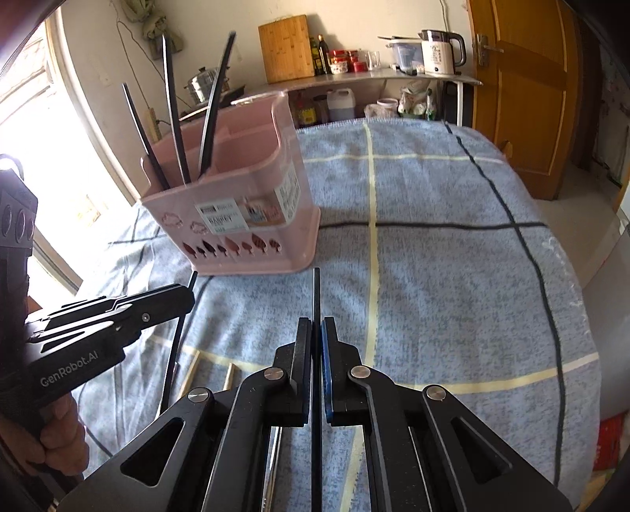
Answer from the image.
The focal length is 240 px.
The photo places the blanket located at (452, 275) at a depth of 177 mm.
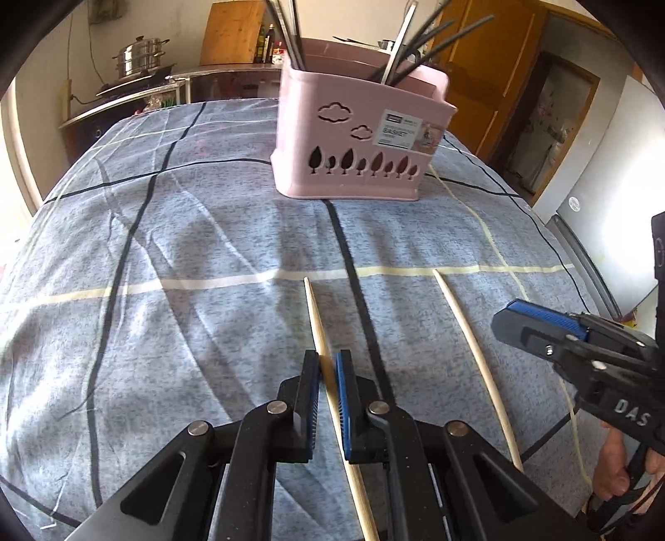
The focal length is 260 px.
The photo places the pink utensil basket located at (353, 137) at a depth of 175 mm.
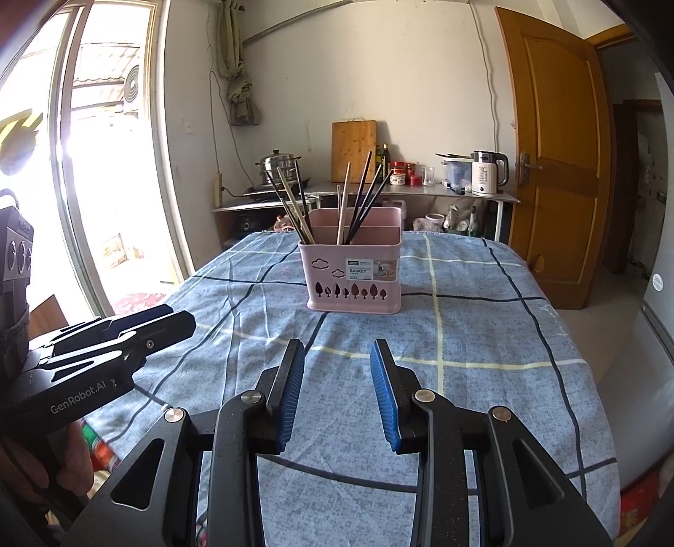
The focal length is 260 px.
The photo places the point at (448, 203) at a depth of 1580 mm.
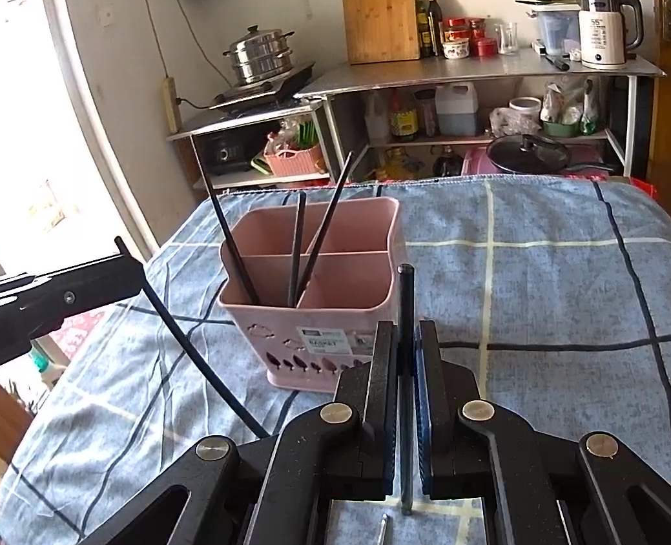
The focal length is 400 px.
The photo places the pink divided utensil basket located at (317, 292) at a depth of 326 mm.
